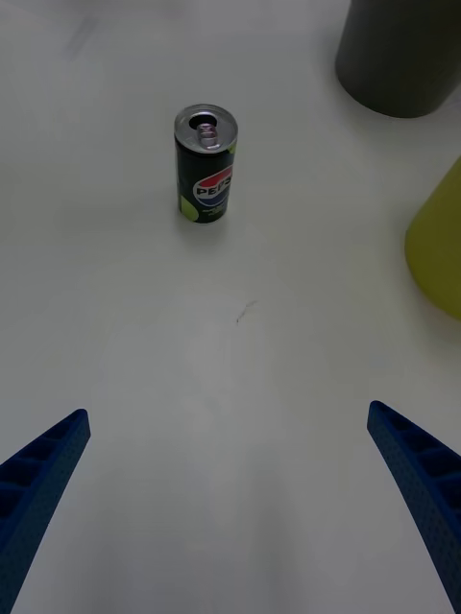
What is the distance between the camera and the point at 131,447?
0.297 metres

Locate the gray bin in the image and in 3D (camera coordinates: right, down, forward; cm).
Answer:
(401, 55), at (18.9, -27.5, 40.2)

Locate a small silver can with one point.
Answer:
(206, 164)

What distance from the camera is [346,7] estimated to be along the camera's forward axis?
0.534 m

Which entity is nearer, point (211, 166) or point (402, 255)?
point (211, 166)

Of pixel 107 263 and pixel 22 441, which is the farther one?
pixel 107 263

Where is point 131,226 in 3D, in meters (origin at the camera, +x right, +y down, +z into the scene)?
(-0.094, -0.082, 0.371)

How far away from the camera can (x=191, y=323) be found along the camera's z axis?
0.341m

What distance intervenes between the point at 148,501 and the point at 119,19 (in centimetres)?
55.9

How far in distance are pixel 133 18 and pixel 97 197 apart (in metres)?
0.283

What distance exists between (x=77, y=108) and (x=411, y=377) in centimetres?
45.0

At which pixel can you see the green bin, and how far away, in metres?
[439,248], 0.341 metres

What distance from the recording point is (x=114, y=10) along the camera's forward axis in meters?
0.484

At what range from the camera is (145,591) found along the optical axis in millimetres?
263

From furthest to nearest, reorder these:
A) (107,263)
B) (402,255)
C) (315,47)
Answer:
(315,47)
(402,255)
(107,263)

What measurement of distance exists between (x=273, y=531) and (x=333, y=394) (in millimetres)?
121

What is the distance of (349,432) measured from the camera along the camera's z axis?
1.063 ft

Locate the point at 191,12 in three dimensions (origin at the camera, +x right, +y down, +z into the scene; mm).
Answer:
(-47, -398, 499)

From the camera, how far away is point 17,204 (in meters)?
0.363

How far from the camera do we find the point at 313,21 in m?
0.519
